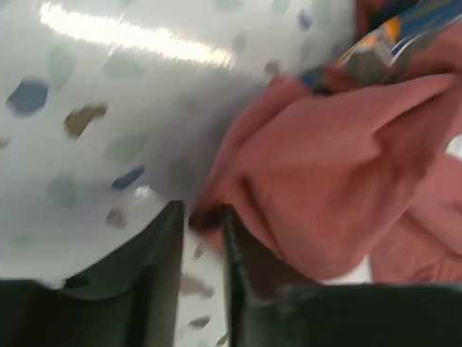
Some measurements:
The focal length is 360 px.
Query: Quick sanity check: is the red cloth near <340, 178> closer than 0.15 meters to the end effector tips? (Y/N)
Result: Y
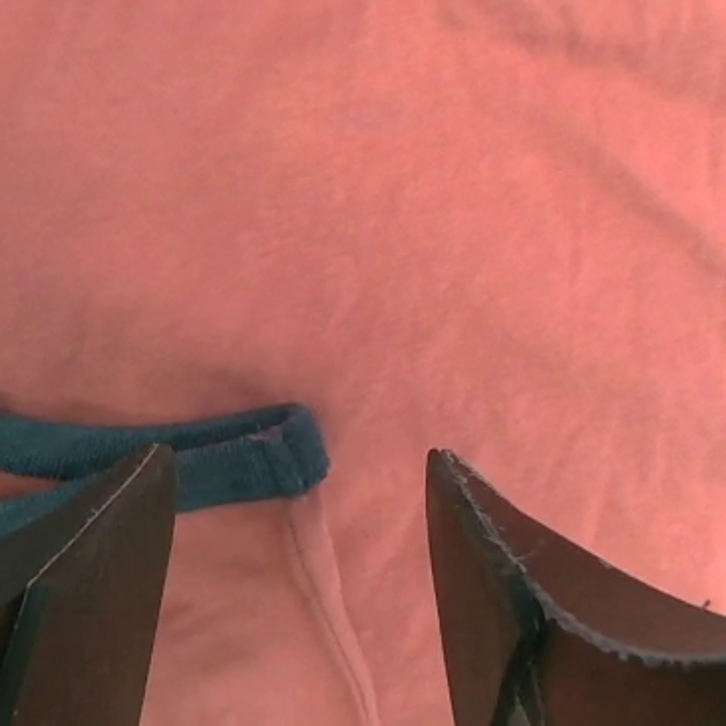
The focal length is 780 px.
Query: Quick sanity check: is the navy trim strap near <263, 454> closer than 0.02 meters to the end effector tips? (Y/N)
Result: N
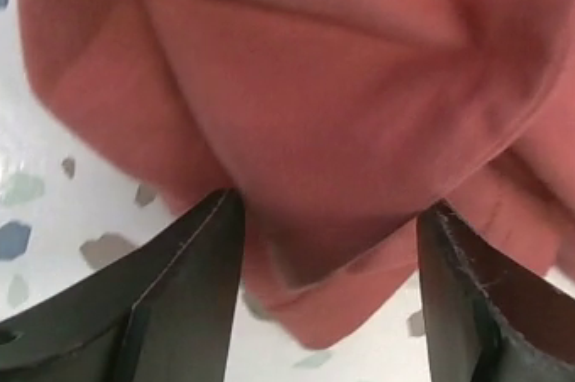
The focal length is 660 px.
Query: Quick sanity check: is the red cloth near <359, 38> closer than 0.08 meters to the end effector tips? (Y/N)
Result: Y
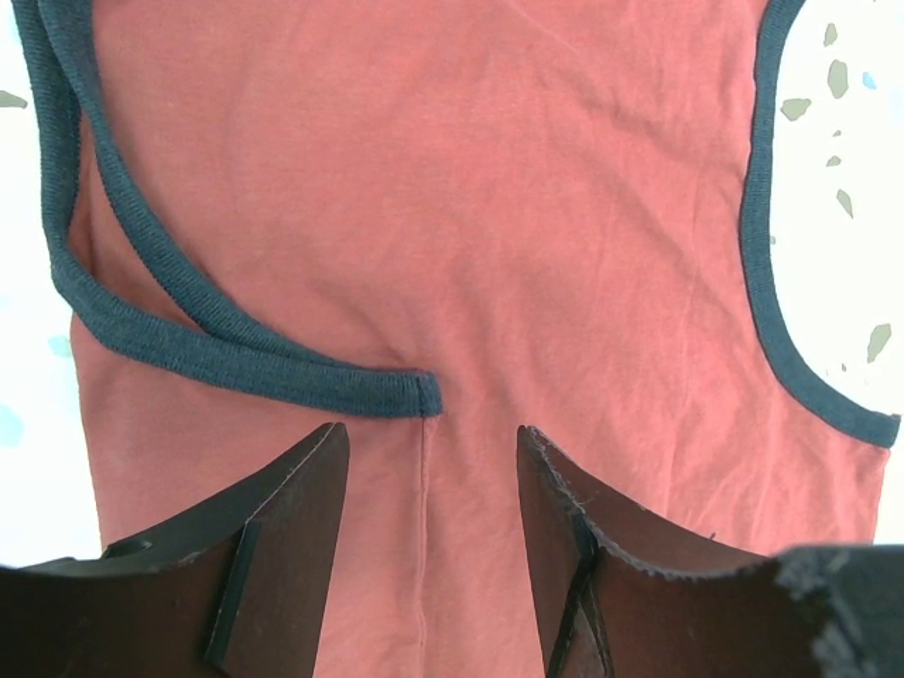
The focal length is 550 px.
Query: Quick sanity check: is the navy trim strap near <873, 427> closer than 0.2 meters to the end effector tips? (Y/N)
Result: N
